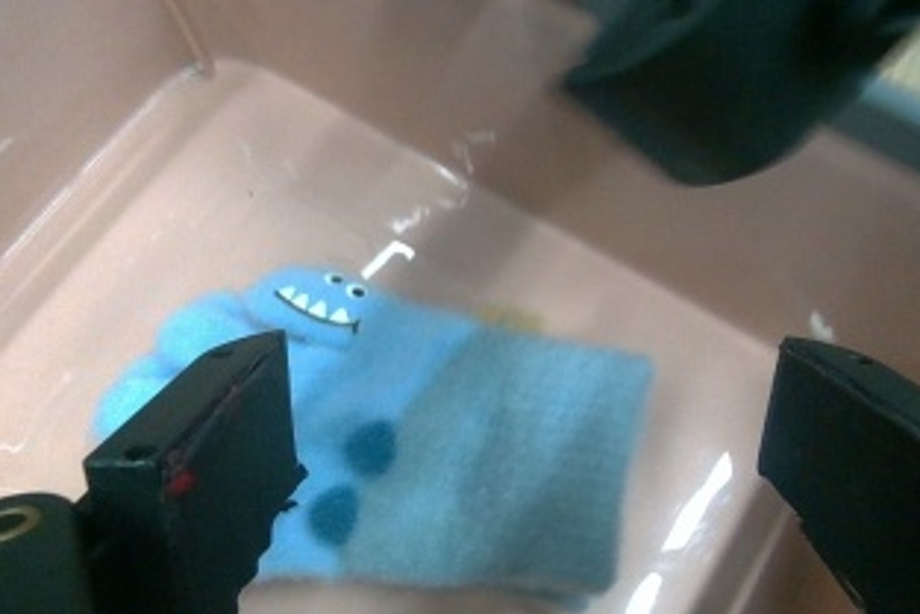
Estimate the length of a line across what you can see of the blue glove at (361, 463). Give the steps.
Physical size ≈ 6.8 cm
Edge pixels: (340, 577), (392, 297)
Apparent size = √((392 - 340)² + (577 - 297)²) = 285 px
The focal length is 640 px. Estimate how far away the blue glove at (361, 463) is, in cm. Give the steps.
Distance = focal length · physical size / apparent size = 640 · 6.8 / 285 = 15.3 cm
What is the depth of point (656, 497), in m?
0.17
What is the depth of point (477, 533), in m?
0.14
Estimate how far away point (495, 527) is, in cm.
13.6
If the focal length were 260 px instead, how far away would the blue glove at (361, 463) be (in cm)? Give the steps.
Distance = focal length · physical size / apparent size = 260 · 6.8 / 285 = 6.2 cm
